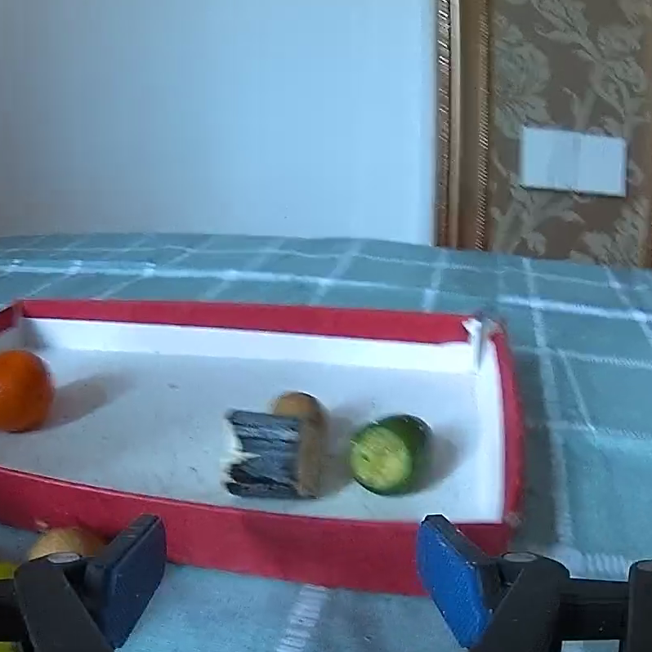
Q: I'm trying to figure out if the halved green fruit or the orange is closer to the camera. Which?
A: the halved green fruit
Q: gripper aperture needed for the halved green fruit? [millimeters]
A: about 31 mm
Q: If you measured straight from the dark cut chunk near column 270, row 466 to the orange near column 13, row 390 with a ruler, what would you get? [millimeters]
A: about 142 mm
